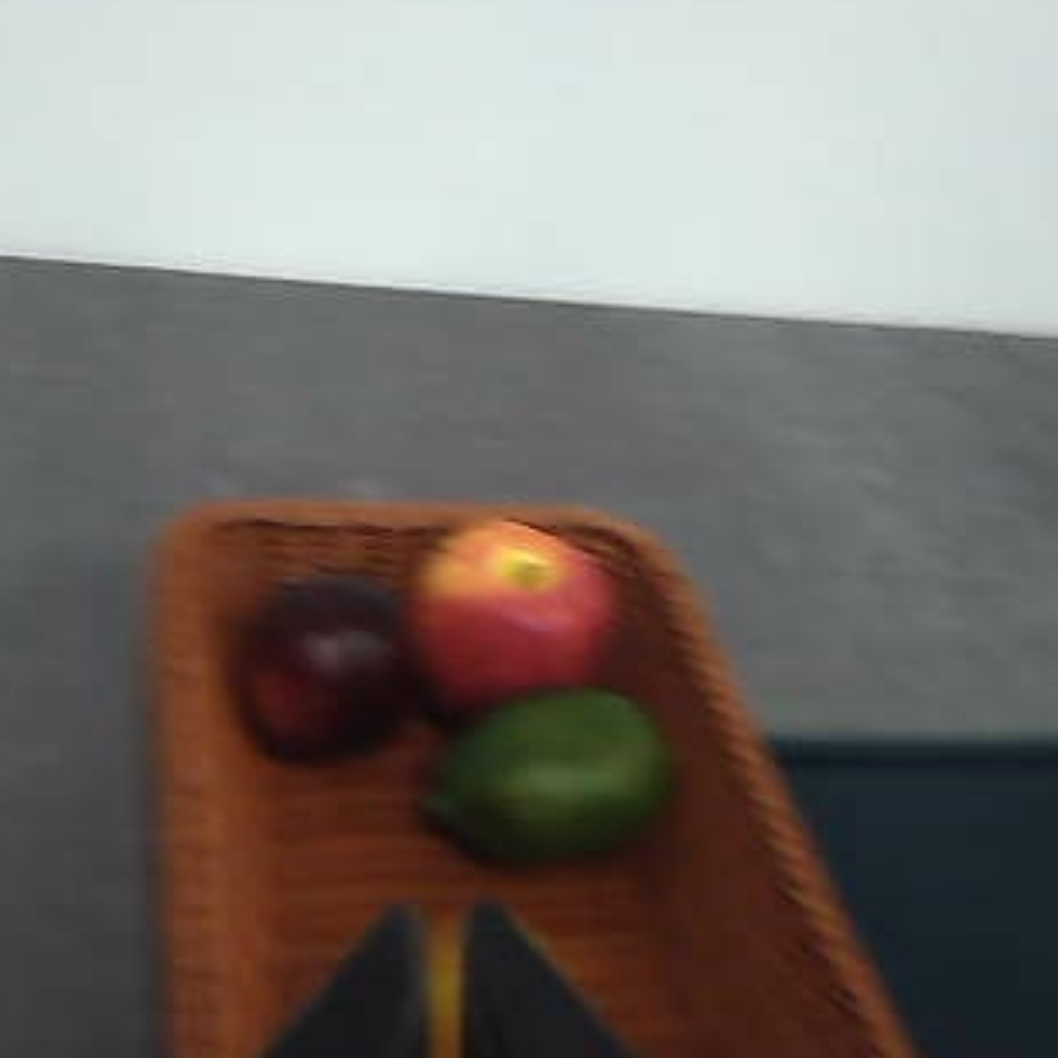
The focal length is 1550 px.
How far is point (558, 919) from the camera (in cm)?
50.4
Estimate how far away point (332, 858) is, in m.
0.51
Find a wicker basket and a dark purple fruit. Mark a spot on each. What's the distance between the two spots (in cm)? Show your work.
Wicker basket: at (704, 936), depth ≈ 48.7 cm
Dark purple fruit: at (325, 680), depth ≈ 50.7 cm
Gap in the image plane ≈ 14.4 cm
Depth gap = 50.7 - 48.7 = 2.0 cm
Distance = √(gap in the image plane² + depth gap²) = √(14.4² + 2.0²) = 14.5 cm
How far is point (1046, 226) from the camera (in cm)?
91.6
